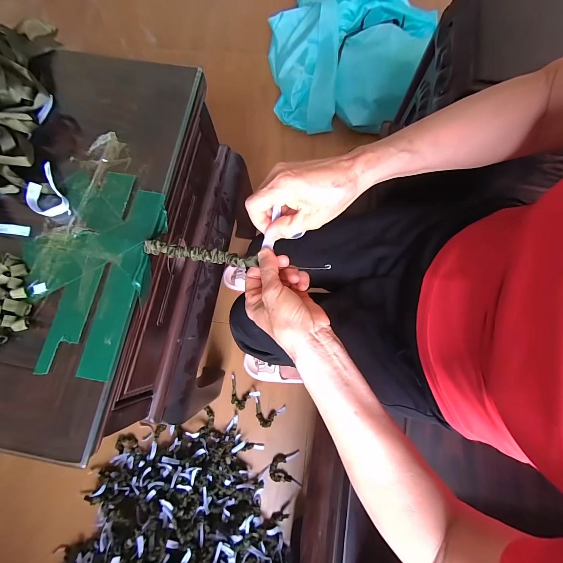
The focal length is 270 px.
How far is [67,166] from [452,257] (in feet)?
1.73

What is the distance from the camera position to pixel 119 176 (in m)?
0.37

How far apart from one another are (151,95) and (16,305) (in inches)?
13.40

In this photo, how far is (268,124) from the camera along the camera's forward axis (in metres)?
1.12

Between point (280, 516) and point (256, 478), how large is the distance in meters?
0.12

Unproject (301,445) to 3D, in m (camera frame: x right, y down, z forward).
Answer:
(0.062, 0.515, 0.835)

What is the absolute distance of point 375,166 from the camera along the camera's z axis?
252mm

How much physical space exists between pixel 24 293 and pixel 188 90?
36.1 centimetres

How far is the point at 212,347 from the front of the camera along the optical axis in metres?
0.87

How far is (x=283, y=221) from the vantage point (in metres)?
0.28

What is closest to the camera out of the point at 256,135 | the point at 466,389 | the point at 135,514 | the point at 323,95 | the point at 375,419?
the point at 375,419

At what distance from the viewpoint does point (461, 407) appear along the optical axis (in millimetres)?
317

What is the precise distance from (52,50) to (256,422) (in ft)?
3.10

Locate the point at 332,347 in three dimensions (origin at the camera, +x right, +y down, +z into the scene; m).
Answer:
(0.049, 0.063, 0.256)

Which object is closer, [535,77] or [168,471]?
[535,77]

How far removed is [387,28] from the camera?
855 millimetres

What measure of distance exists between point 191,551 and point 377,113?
1.39 m

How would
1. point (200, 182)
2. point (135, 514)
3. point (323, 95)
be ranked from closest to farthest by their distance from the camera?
point (200, 182) < point (135, 514) < point (323, 95)

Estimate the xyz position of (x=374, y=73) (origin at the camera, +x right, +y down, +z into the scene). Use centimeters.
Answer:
(30.8, -68.8, 88.0)

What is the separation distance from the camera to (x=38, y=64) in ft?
1.35

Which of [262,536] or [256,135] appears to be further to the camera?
[256,135]

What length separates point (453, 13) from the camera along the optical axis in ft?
1.24

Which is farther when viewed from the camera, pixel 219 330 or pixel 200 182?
pixel 219 330
